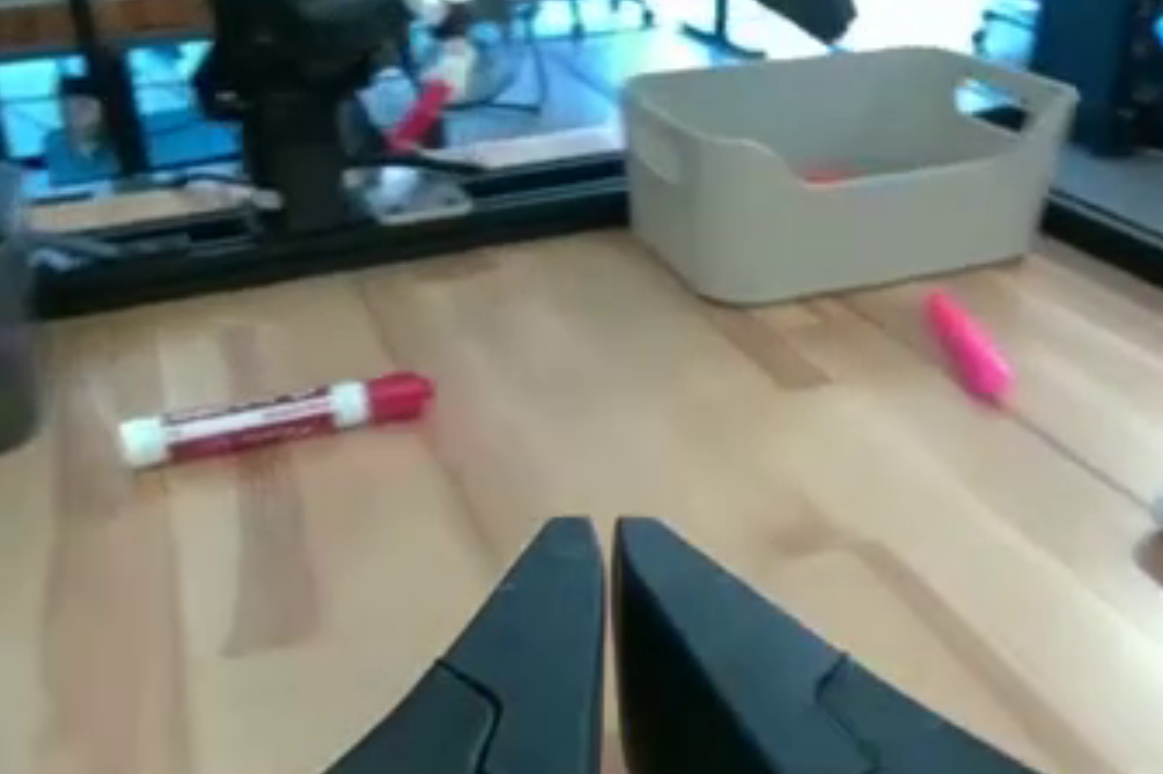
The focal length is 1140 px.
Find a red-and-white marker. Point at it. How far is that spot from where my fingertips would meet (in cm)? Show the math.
Where the fingertips would meet: pixel (623, 575), depth ≈ 10.9 cm
Red-and-white marker: pixel (223, 428), depth ≈ 43.0 cm
Ahead = object depth - fingertip depth = 43.0 - 10.9 = 32.1 cm
Right of the fingertips ≈ -12.0 cm
Down from the fingertips ≈ -0.1 cm
Distance = sqrt(ahead^2 + right^2 + down^2) = sqrt(32.1^2 + (-12.0)^2 + (-0.1)^2) = 34.3 cm
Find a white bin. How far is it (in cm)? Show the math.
Location: (932, 203)
Edge pixels: (632, 197), (1057, 149)
Size in the image = sqrt((1057 - 632)^2 + (197 - 149)^2) = 428 px
Real size ≈ 20.1 cm
Distance from the camera = focal length * real size / size in the image = 1140 * 20.1 / 428 = 53.5 cm
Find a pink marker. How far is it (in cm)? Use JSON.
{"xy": [980, 369], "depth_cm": 45.0}
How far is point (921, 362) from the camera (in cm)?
47.5
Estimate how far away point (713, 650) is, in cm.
7.7
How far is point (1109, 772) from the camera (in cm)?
28.1
